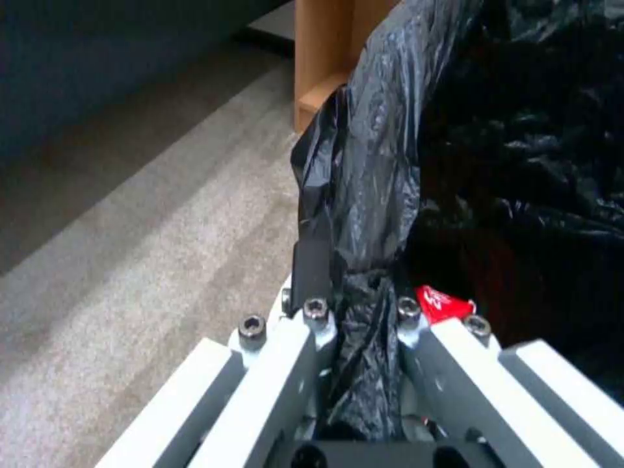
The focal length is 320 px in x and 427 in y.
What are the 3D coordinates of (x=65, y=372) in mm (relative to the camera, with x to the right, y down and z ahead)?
(-341, 146, 437)

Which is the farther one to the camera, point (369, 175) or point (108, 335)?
point (108, 335)

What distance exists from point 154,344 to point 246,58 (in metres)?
0.821

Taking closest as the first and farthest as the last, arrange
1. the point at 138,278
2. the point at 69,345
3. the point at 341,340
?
the point at 341,340, the point at 69,345, the point at 138,278

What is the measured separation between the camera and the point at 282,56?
3.576 feet

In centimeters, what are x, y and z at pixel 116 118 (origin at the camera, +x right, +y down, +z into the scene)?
(-50.5, -22.2, 81.7)

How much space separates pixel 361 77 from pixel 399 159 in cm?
3.1

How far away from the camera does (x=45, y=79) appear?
402mm

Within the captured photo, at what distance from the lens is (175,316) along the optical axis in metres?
0.497

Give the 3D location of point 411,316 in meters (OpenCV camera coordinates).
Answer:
(0.029, 0.018, 0.093)

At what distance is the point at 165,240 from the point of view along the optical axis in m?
0.586

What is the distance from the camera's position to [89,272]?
1.765 feet

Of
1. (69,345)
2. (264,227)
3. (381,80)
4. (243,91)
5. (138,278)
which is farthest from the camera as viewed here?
(243,91)

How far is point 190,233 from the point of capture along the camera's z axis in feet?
1.964

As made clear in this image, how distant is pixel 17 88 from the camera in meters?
0.380

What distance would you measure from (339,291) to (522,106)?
5.57 inches

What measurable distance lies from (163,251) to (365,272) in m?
0.546

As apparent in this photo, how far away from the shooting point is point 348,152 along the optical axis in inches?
4.66

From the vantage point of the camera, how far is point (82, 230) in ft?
1.944

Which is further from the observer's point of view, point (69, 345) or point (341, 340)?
point (69, 345)

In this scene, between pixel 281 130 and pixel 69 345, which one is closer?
pixel 69 345

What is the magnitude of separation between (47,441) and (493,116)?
534mm

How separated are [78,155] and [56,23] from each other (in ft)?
1.302
